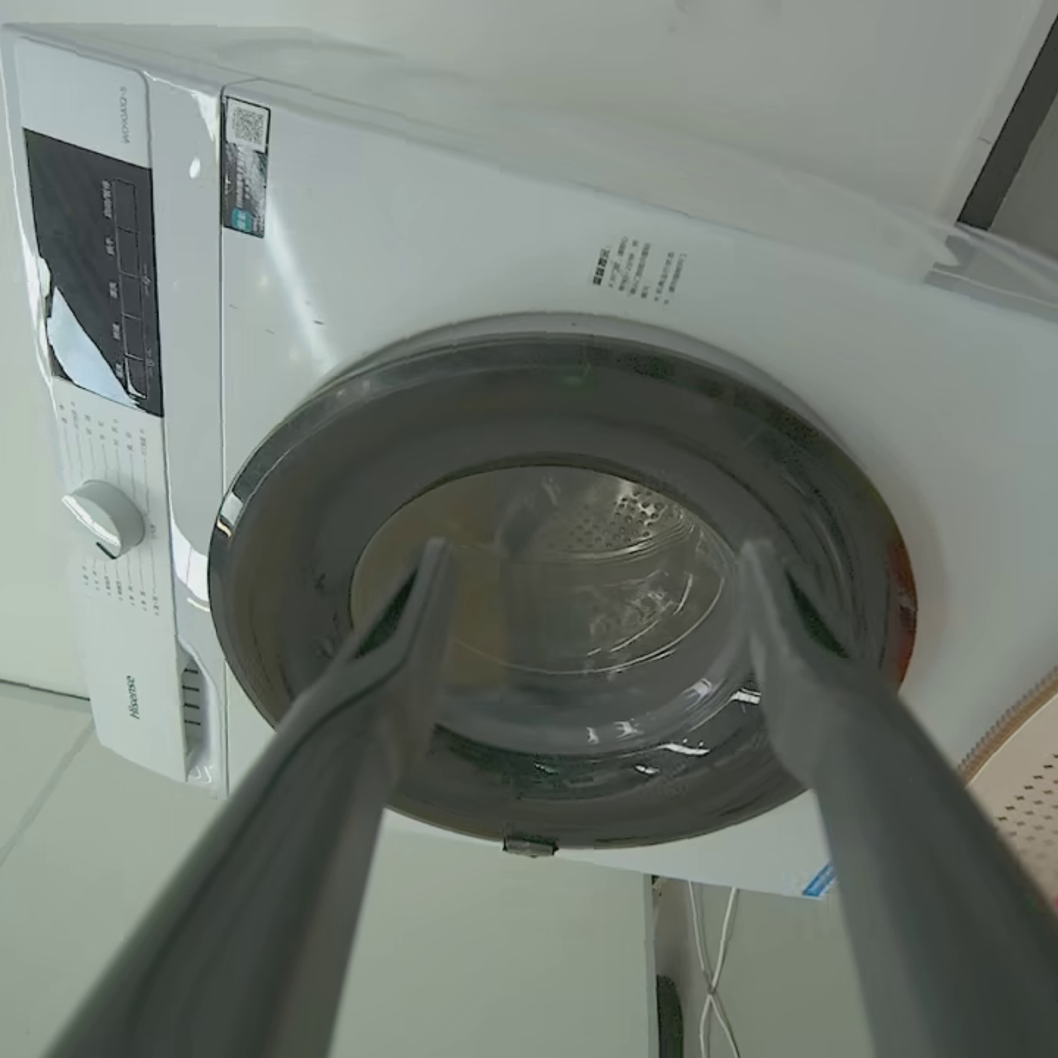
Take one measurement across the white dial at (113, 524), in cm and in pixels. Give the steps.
True size ≈ 5.3 cm
Edge pixels: (82, 486), (132, 548)
Size in pixels = √((132 - 82)² + (548 - 486)²) = 80 px
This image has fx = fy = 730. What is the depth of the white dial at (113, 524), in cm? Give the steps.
Distance from the camera = focal length × true size / size in pixels = 730 × 5.3 / 80 = 48.4 cm
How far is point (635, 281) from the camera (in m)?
0.406
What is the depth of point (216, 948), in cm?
5.7
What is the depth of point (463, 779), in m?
0.634
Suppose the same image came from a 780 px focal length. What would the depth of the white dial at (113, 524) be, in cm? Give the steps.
Distance from the camera = focal length × true size / size in pixels = 780 × 5.3 / 80 = 51.7 cm
